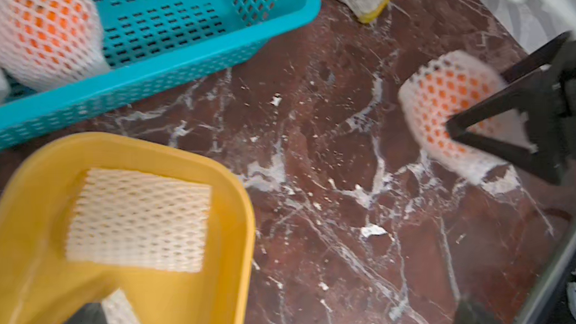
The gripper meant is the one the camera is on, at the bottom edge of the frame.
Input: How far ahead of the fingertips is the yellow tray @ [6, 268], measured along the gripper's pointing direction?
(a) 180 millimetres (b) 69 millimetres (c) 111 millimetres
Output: (c)
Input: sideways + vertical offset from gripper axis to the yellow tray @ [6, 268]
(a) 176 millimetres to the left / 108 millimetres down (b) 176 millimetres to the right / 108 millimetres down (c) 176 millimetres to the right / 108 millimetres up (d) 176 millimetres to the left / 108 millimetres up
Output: (a)
